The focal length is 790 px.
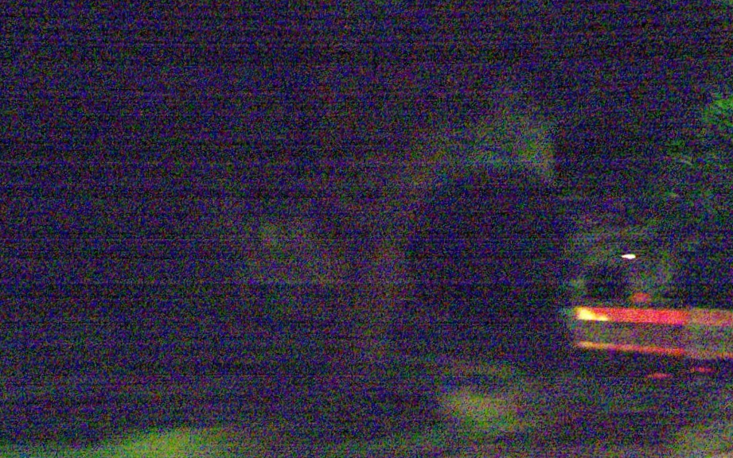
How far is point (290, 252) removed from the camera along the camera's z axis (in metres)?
24.9

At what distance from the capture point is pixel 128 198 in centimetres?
1137

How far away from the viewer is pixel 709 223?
20.5m

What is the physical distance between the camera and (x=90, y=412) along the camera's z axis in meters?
8.15

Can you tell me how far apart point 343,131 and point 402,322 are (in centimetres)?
1298

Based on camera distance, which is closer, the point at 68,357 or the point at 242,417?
the point at 242,417

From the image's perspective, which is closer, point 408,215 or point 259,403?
point 259,403

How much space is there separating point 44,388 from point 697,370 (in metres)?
10.3

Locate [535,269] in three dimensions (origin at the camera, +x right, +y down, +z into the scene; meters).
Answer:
(4.20, 1.03, 20.85)

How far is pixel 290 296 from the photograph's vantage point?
24754 mm

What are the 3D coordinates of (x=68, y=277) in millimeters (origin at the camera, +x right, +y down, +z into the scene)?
(-4100, 624, 10440)

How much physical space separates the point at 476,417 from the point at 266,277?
17930 mm

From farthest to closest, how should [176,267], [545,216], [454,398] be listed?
[545,216] → [176,267] → [454,398]

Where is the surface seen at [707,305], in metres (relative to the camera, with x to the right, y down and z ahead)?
(7.48, 1.70, 18.85)

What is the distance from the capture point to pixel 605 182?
737 inches

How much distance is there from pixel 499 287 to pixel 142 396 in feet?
43.8

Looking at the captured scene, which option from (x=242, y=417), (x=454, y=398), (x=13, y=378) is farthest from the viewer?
(x=13, y=378)

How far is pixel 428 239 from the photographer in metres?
21.7

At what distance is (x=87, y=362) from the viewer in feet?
34.7

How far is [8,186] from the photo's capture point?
10.4m

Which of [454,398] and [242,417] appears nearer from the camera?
[242,417]

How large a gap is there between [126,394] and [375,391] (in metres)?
3.07

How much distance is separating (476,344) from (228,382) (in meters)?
7.61
